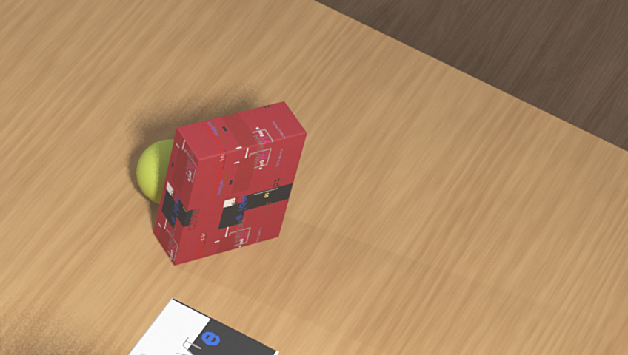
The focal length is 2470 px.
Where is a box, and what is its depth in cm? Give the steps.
Position in the image: (229, 182)
Edge pixels: (161, 200), (297, 166)
Span in pixels = √((297 − 161)² + (200 − 166)²) = 140 px
Real span ≈ 8.2 cm
Depth = focal length × real span ÷ span in pixels = 2470 × 8.2 ÷ 140 = 144.7 cm
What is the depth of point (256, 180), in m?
1.430
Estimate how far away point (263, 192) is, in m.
1.442
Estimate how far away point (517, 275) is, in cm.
150.1
